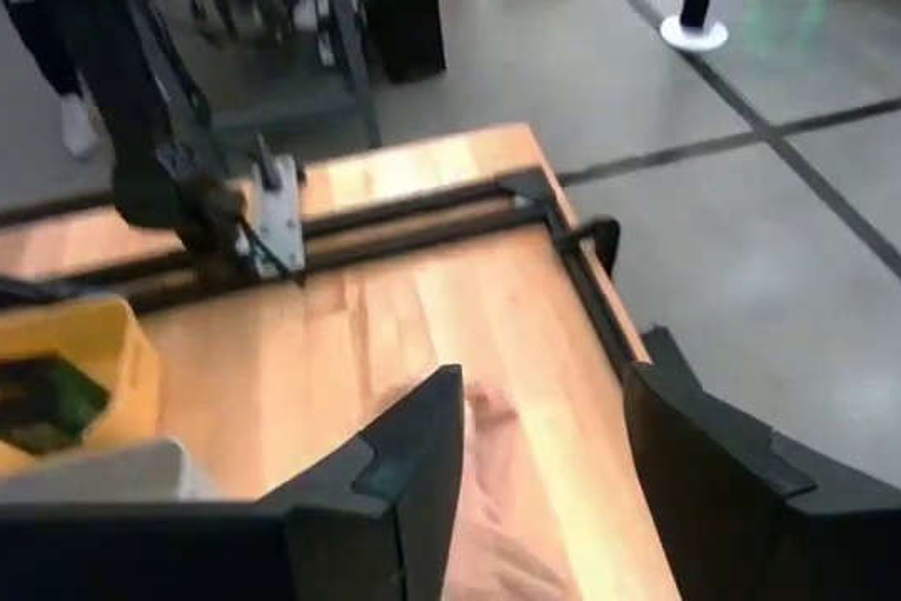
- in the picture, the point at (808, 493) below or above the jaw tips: below
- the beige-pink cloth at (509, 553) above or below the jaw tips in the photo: below
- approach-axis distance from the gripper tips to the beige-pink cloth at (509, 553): 228 mm
